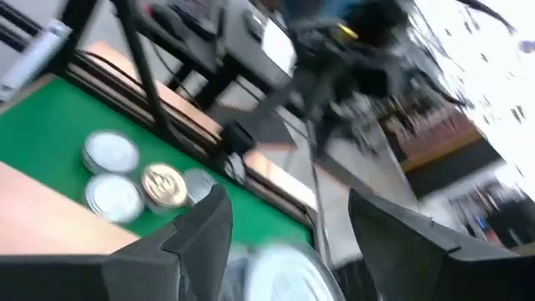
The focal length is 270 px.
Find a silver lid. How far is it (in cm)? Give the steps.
Position in the image: (114, 200)
Edges: (88, 184), (141, 211)
Size in the image = sqrt((141 - 88)**2 + (211 - 184)**2) = 59 px
Physical size ~ 8.7 cm
Distance = focal length * physical size / size in the image = 270 * 8.7 / 59 = 39.8 cm
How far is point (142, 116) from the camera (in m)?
0.570
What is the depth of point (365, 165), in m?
4.681
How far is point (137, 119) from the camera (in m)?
0.564
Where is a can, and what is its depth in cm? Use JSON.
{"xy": [110, 154], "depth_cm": 45.7}
